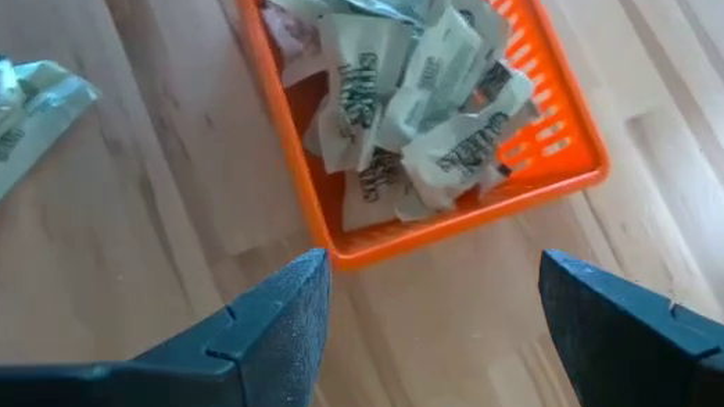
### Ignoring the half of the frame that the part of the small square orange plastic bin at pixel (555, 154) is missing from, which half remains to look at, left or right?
Right.

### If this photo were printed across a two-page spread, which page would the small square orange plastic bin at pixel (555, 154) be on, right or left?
Right.

